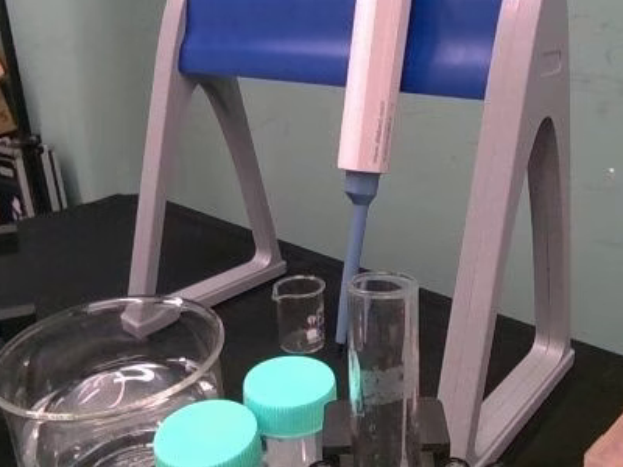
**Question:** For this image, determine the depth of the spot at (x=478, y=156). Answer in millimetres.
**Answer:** 303

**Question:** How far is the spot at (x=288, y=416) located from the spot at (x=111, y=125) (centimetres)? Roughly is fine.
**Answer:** 138

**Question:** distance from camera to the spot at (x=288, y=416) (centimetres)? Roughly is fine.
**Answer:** 22

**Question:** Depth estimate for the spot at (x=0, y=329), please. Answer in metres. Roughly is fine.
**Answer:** 0.35

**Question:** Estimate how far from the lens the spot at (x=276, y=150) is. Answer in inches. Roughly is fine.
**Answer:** 41

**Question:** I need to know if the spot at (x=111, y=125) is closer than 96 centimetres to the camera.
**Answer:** No

